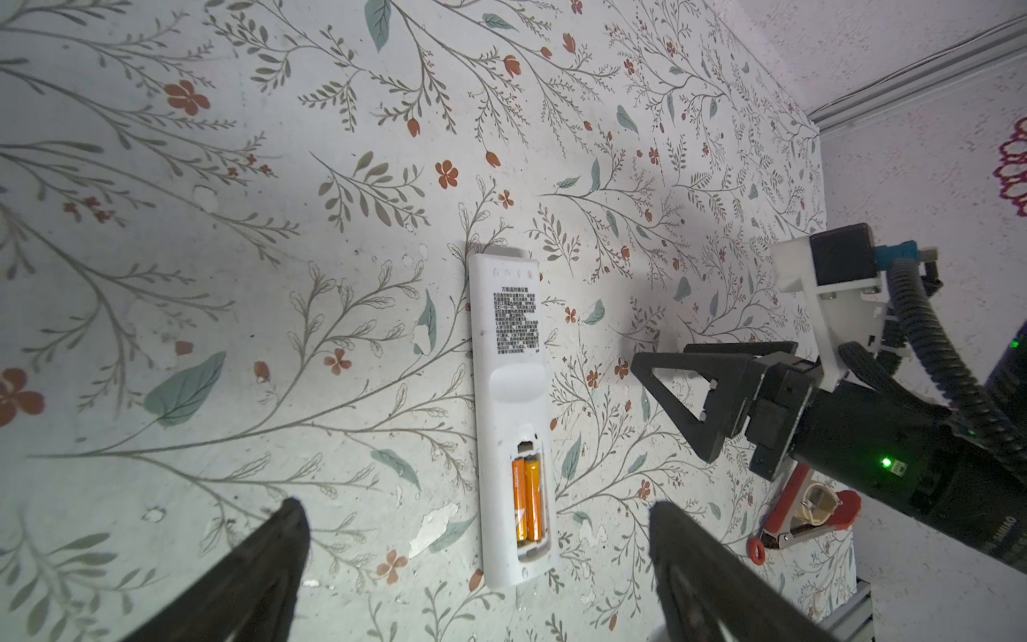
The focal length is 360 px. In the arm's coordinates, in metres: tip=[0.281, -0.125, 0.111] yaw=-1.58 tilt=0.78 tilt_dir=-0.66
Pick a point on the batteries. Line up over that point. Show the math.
Batteries: pixel (526, 498)
Spot straight below the gripper: (371, 447)
Gap right in the picture ≈ 0.087 m
Gap up in the picture ≈ -0.034 m
Picture right, in the arm's axes = (cos(yaw), sin(yaw)) = (cos(-1.58), sin(-1.58)) = (-0.009, -1.000)
Picture up, in the arm's axes = (-sin(yaw), cos(yaw)) = (1.000, -0.009)
Move = gap right × picture right + gap up × picture up = 0.087 × (-0.009, -1.000) + (-0.034) × (1.000, -0.009) = (-0.035, -0.087) m
Goal = tip + move = (0.281, -0.125) + (-0.035, -0.087) = (0.246, -0.212) m
Distance to move = √((-0.035)² + (-0.087)²) = 0.094 m
Lined up before moving (within 0.02 m)? 0.094 ≥ 0.02, so no
